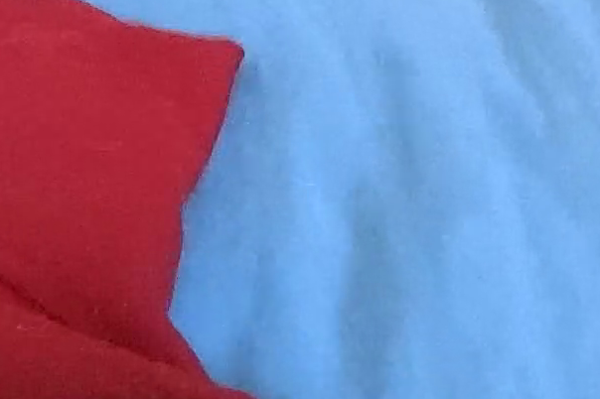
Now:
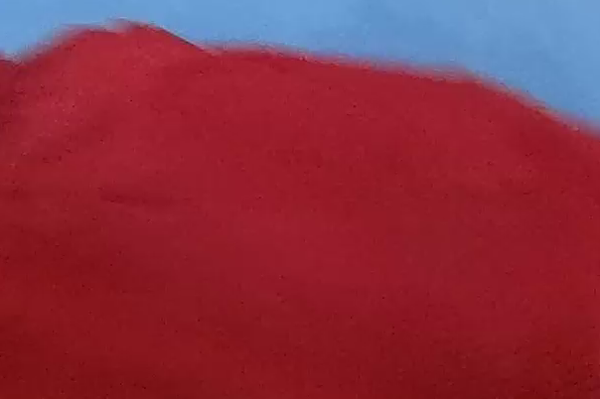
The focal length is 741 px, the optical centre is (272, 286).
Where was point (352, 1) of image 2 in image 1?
out of view
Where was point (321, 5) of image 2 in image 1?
out of view
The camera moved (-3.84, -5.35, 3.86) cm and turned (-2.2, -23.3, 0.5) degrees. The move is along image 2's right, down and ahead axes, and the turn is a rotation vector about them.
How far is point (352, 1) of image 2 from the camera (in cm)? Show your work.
Match in image 1: out of view, so can't triangulate
Estimated depth ≈ 26.2 cm
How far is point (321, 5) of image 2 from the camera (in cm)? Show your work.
Match in image 1: out of view, so can't triangulate
Estimated depth ≈ 26.5 cm
